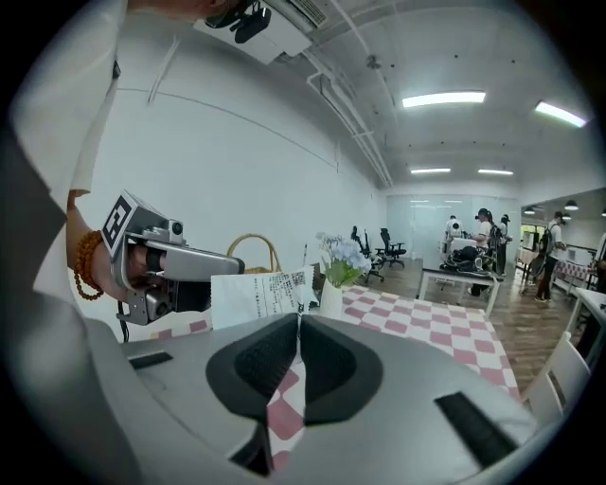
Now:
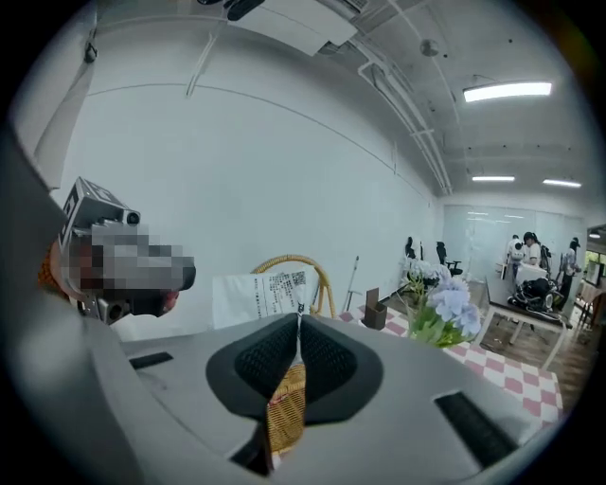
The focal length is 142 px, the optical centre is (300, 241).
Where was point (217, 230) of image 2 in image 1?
hidden
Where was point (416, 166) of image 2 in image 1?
[358, 163]
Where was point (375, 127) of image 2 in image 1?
[320, 130]
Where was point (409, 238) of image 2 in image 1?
[354, 227]
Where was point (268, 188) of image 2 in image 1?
[223, 191]
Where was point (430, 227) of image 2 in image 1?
[373, 216]
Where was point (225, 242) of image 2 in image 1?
[189, 242]
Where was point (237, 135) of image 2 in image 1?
[194, 143]
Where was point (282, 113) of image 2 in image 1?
[235, 120]
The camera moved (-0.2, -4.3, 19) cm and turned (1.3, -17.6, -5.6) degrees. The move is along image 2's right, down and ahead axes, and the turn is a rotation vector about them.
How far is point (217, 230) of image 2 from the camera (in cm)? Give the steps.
In image 1: hidden, so can't triangulate
Estimated depth ≈ 82.1 cm
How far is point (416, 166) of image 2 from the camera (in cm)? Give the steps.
In image 1: (358, 163)
Lens distortion: too large to triangulate
Estimated depth ≈ 223.6 cm
